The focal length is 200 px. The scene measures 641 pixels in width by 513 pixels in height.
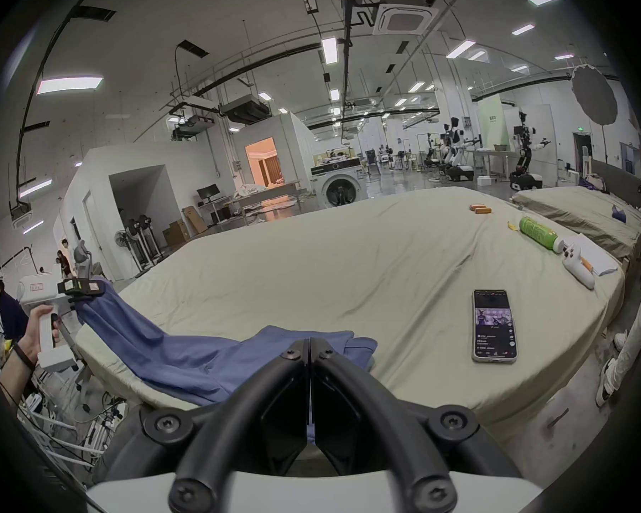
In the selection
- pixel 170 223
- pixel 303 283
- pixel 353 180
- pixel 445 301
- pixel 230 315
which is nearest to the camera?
pixel 445 301

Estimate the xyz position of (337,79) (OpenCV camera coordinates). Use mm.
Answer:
(829, -7864, 6737)

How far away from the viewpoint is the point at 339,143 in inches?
306.16

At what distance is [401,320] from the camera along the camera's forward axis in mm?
321

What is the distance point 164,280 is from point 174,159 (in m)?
6.11

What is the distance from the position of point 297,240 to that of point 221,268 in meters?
0.32

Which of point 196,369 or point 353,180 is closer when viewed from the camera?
point 196,369

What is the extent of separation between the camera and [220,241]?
112.1cm

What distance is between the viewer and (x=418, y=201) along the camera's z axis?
0.92m

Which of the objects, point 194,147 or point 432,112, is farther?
point 432,112

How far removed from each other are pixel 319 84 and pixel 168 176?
7334 millimetres

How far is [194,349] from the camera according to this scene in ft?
1.09

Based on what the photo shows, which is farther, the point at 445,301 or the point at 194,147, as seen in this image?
the point at 194,147

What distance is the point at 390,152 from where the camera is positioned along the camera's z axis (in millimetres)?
7214

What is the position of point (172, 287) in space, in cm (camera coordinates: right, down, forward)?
(-58.3, 12.7, 65.7)

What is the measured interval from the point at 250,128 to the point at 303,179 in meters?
2.87

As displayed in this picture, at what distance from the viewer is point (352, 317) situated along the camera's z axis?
364 millimetres

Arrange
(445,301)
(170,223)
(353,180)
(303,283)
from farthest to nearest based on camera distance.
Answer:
1. (170,223)
2. (353,180)
3. (303,283)
4. (445,301)

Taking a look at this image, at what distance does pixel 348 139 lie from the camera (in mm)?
7600

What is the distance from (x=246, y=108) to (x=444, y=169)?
19.465ft

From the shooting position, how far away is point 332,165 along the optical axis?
216.5cm

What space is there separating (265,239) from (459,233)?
2.619 feet

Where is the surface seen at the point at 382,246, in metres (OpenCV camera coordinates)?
(0.182, -0.028, 0.580)
